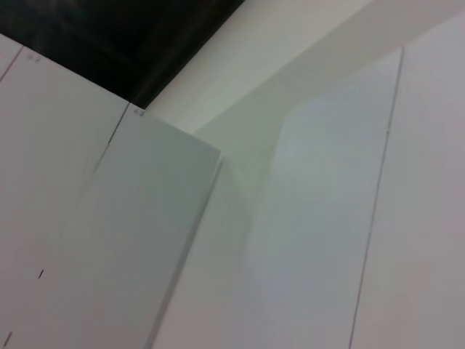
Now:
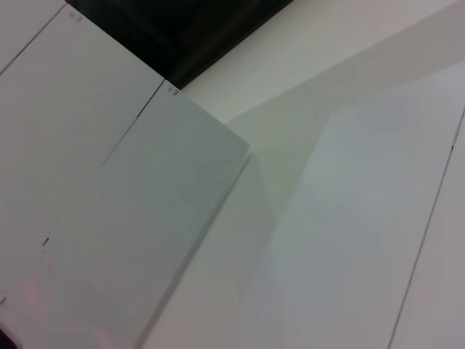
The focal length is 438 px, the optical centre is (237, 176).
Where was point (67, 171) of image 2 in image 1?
[50, 204]
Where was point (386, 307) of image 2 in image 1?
[348, 280]
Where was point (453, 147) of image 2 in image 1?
[388, 132]
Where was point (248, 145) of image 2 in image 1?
[219, 152]
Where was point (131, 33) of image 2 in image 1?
[92, 56]
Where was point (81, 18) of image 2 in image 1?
[40, 58]
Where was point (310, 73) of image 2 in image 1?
[264, 76]
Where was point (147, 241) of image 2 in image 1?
[136, 256]
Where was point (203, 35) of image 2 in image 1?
[161, 48]
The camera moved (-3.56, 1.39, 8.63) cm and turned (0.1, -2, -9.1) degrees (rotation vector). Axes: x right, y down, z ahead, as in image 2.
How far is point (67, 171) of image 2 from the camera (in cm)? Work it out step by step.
Match in image 1: (50, 204)
Lens distortion: small
Without the rotation = (50, 204) rotated by (-0.1, 2, 9.1) degrees = (66, 176)
Disparity in y = 176 - 171 = 5 px, too small to triangulate
Depth ≈ 119.9 cm
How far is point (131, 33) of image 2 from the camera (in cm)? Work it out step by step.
Match in image 1: (92, 56)
Lens distortion: small
Without the rotation = (92, 56) rotated by (-0.1, 2, 9.1) degrees = (129, 38)
Disparity in y = 38 - 33 = 5 px, too small to triangulate
Depth ≈ 331.0 cm
